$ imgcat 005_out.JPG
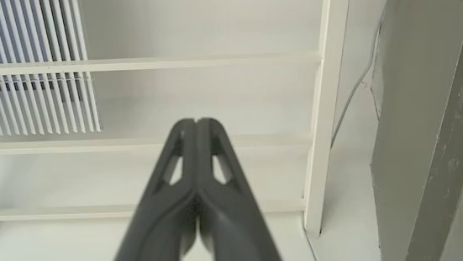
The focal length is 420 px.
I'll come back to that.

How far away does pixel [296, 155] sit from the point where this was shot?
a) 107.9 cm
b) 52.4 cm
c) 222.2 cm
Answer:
a
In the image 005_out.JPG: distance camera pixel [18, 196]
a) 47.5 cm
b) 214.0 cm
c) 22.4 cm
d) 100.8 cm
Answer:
d
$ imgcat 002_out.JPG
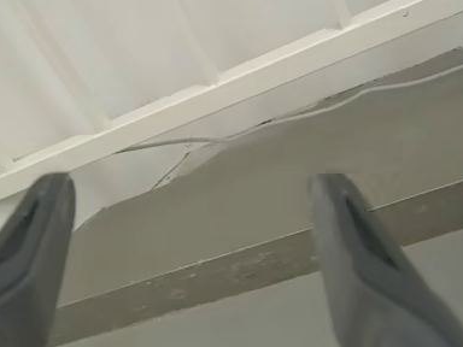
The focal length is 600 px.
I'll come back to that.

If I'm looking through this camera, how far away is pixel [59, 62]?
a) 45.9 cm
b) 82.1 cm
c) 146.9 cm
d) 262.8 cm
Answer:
b
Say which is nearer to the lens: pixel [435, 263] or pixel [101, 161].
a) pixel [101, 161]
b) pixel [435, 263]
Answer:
b
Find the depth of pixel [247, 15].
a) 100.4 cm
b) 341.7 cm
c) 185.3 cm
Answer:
a
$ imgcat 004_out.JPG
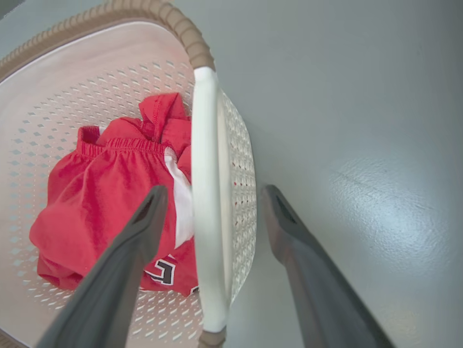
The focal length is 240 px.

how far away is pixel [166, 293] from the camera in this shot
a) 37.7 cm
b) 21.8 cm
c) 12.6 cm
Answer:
b
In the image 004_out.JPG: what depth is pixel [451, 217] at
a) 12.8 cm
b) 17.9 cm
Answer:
b
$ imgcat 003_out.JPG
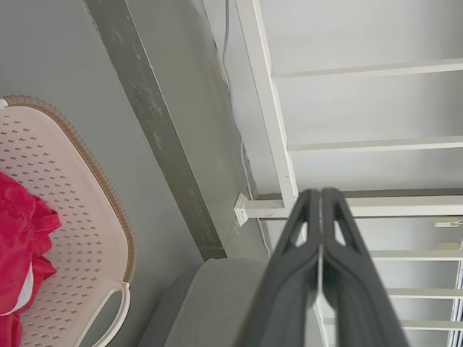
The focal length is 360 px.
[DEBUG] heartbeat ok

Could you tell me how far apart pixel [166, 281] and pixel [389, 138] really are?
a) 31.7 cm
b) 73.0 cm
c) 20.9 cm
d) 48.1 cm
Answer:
b
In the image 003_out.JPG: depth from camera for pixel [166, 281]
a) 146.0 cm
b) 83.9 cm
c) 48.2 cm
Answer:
b
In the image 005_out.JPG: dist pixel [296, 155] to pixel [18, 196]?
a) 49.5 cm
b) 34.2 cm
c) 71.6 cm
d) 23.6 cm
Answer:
c
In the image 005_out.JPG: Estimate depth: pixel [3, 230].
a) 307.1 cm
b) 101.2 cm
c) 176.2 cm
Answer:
b
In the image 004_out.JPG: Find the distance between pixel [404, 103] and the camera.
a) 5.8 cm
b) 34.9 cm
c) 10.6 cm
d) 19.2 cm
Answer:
d
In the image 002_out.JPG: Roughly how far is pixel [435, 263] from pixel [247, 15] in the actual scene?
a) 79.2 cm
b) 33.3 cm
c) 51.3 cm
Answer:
c
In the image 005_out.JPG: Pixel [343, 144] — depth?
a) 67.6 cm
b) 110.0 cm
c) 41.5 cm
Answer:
b
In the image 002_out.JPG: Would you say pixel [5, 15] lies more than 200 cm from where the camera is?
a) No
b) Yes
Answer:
a
